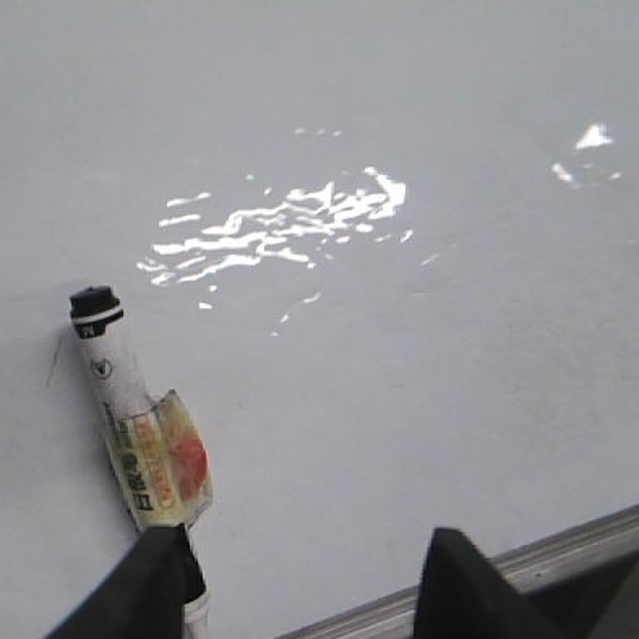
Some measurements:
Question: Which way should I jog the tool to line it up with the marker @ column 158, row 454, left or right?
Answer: left

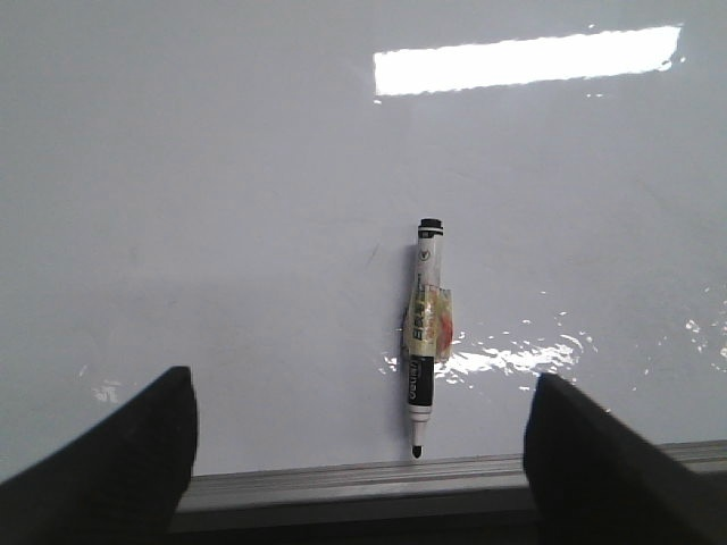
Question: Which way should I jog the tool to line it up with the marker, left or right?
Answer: right

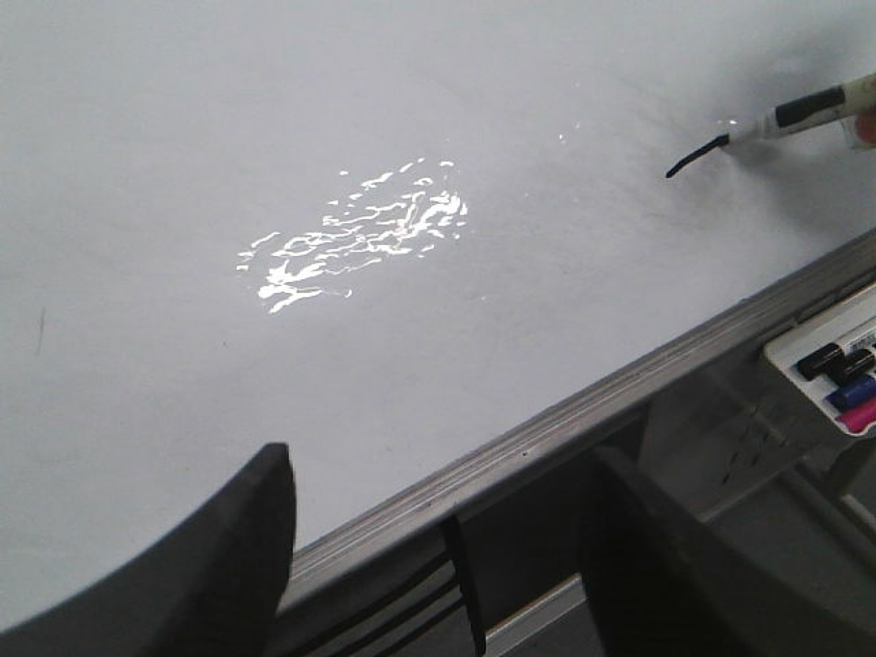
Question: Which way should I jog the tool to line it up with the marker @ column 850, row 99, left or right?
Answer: right

